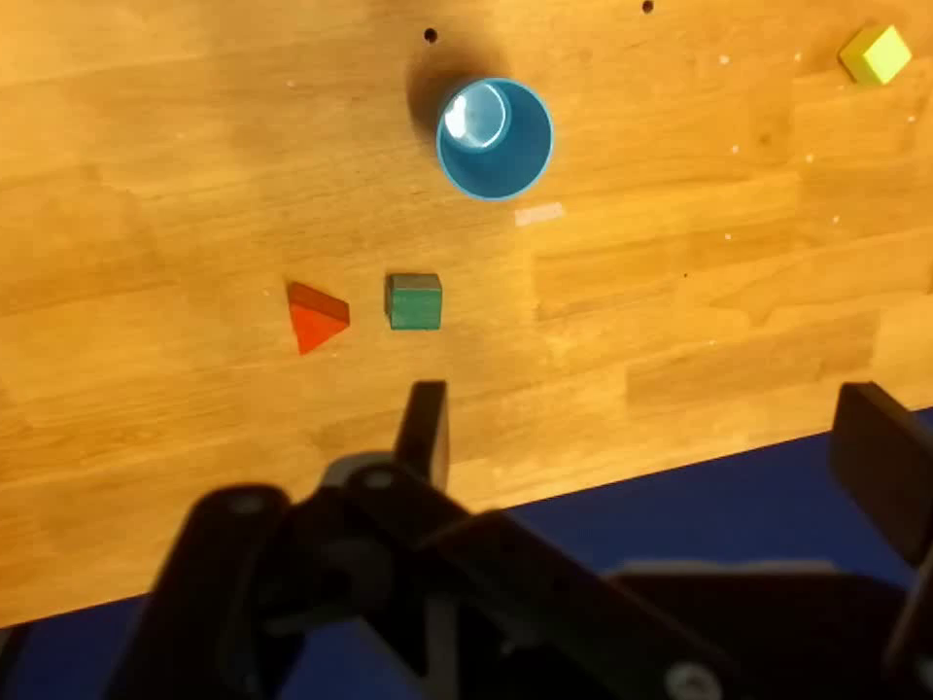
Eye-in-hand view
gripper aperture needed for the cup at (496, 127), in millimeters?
83 mm.
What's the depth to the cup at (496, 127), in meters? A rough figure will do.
0.52 m.
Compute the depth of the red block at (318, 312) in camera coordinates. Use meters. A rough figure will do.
0.55 m.
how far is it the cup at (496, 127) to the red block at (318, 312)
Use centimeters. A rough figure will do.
19 cm.
